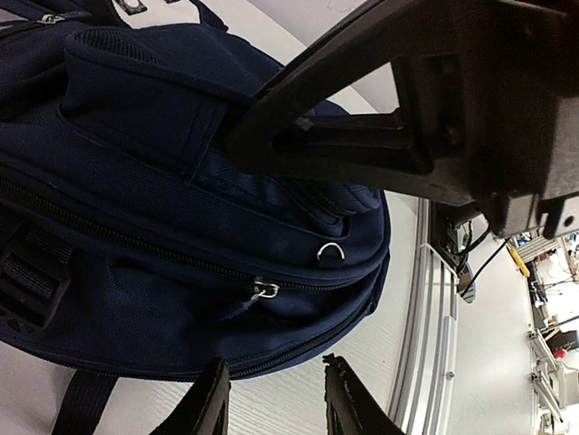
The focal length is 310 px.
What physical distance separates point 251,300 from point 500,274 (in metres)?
0.691

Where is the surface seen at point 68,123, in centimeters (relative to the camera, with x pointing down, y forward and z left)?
(-3.3, 9.2, 7.9)

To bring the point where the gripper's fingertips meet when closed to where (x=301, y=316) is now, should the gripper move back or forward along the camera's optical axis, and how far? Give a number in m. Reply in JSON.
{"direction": "forward", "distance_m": 0.067}

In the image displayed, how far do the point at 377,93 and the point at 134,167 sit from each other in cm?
57.0

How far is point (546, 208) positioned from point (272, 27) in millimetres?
559

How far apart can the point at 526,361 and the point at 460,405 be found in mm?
400

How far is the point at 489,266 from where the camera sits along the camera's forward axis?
550 mm

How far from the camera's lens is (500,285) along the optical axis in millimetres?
555

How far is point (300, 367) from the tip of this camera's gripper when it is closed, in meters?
0.149

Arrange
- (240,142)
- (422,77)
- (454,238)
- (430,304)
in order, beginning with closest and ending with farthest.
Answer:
(422,77) < (240,142) < (430,304) < (454,238)

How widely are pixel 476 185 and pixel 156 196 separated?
109 mm

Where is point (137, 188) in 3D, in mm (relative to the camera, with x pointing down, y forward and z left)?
(-9, 103, 52)

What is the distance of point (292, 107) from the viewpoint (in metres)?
0.084

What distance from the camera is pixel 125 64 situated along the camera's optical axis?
79mm

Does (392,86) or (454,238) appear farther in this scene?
(392,86)

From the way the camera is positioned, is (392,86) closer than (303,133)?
No

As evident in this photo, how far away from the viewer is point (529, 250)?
220.2cm

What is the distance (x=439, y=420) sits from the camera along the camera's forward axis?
0.261 metres

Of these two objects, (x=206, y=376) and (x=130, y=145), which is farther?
(x=130, y=145)

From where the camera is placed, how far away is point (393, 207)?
1.393 feet

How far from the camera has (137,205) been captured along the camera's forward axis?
10.5 cm

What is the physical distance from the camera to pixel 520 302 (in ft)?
2.003

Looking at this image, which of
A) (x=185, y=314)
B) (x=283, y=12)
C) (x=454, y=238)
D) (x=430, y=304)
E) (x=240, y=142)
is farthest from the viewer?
(x=283, y=12)

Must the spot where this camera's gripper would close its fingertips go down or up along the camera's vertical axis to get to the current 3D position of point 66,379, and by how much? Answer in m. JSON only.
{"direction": "down", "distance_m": 0.045}

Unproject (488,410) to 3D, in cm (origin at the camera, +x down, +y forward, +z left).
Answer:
(30.6, 33.1, -31.8)

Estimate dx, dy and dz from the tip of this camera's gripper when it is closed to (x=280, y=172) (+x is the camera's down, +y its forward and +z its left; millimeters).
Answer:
(-65, 7, 1)

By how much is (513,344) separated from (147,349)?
27.16 inches
